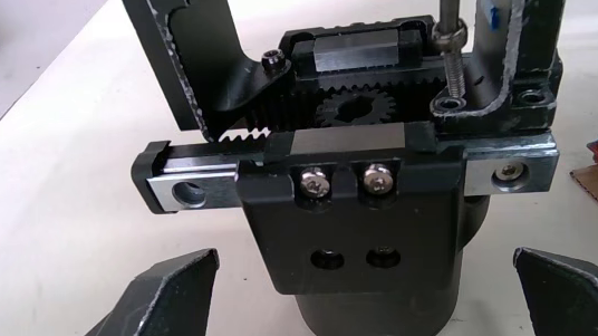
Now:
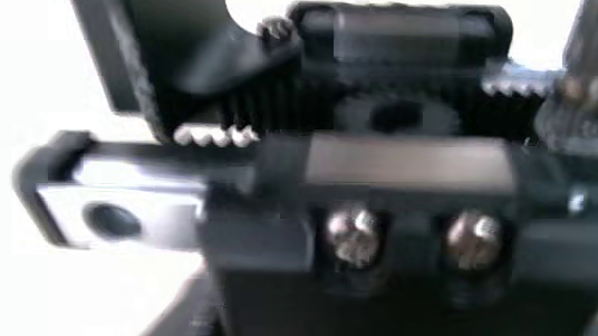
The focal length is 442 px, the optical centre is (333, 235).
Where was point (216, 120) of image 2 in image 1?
[244, 126]
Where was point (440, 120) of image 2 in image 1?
[384, 107]
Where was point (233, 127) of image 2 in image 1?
[255, 129]
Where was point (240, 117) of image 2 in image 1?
[259, 122]
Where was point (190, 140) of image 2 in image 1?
[227, 140]
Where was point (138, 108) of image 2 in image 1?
[194, 125]
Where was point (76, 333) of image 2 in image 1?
hidden
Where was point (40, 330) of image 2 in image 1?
hidden
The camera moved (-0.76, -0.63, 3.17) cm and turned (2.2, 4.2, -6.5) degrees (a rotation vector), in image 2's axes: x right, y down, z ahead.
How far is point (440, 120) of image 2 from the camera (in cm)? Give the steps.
Match in image 1: (384, 107)
Lens distortion: small
Without the rotation = (384, 107) rotated by (-2.2, -4.2, 6.5) degrees = (364, 131)
Parallax in x = 364 - 440 = -76 px
Pixels from centre = 364 - 333 = 31 px
Depth = (focal length * move right - pixels from centre * move ahead) / parallax = (442 * (-0.76) - 31 * 3.17) / (-76) = (-335.92 - 98.27) / (-76) = -434.19 / (-76) = 5.7 cm
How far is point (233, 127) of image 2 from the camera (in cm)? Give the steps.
Match in image 1: (255, 129)
Lens distortion: small
Without the rotation = (255, 129) rotated by (-2.2, -4.2, 6.5) degrees = (234, 135)
Parallax in y = 135 - 127 = 8 px, too small to triangulate
Estimated depth ≈ 6.7 cm
